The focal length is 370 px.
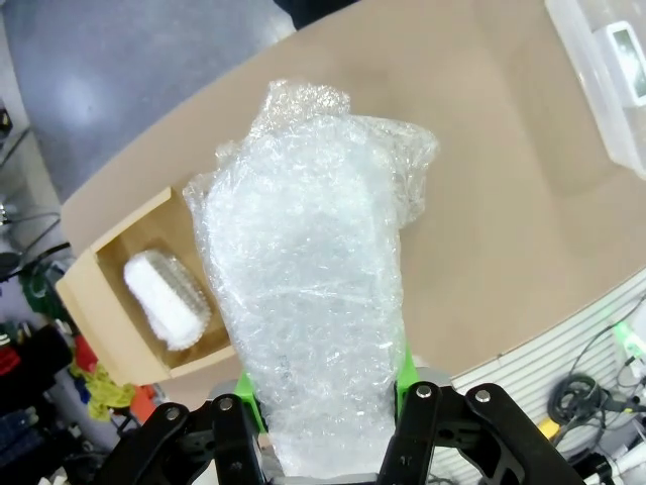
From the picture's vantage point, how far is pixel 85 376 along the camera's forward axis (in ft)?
4.72

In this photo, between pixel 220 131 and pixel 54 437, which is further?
pixel 54 437

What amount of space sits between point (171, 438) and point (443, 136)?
1.603 ft

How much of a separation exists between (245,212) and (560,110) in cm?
55.4

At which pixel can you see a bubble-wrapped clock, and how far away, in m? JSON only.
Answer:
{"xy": [308, 304], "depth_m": 0.101}

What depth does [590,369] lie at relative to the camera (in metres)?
0.70

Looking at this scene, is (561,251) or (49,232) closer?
(561,251)

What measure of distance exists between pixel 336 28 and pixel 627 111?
0.49m

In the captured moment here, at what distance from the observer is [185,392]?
24.92 inches

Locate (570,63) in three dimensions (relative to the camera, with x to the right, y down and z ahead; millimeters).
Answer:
(376, -286, 426)

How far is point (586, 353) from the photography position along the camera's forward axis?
0.69 meters

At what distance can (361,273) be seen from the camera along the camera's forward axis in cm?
9.8

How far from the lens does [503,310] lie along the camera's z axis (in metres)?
0.54

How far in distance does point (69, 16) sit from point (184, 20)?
78.0 centimetres

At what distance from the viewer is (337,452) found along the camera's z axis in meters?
0.12

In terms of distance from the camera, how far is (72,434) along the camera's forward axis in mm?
1876

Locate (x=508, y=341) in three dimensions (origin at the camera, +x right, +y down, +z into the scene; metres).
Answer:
(0.304, 0.155, 0.553)

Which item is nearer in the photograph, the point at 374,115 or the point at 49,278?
the point at 374,115
